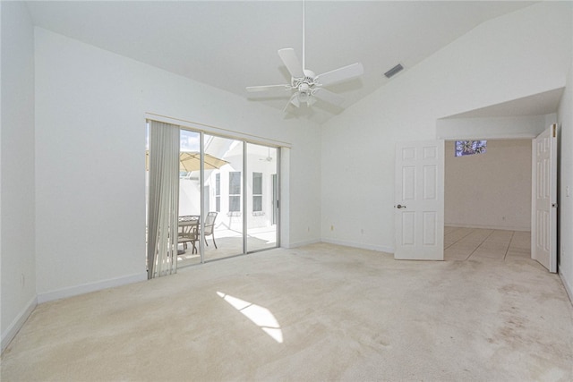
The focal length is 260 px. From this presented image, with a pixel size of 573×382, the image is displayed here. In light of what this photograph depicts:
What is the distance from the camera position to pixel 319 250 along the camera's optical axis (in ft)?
17.8

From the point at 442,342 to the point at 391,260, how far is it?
263 cm

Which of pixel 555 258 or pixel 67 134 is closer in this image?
pixel 67 134

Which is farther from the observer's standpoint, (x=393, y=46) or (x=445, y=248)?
(x=445, y=248)

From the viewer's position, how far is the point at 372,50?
13.7 ft

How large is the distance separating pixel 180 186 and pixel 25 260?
6.85ft

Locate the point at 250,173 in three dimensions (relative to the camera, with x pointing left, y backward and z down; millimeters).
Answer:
(804, -5723, -397)

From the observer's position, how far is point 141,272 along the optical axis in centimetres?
357

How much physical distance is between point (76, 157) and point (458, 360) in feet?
13.9

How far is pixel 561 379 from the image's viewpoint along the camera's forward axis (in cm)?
167

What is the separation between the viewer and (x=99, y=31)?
3.00m

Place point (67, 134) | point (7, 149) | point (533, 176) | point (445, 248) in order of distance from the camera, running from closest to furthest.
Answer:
point (7, 149)
point (67, 134)
point (533, 176)
point (445, 248)

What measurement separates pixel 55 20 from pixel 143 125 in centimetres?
132

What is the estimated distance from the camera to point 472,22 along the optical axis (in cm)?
396

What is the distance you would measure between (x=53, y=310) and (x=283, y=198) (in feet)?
13.3

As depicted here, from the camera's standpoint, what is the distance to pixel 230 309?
269 cm

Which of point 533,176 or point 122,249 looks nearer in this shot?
point 122,249

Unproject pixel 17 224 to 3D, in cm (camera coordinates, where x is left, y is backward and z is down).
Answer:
(246, -236, 31)

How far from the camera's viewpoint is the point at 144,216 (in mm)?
3586

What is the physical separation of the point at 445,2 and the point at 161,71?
4.03 metres

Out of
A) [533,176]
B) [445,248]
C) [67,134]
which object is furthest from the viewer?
[445,248]

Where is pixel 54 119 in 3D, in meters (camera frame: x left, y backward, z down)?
(2.62, -2.91, -0.81)

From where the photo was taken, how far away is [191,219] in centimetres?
445
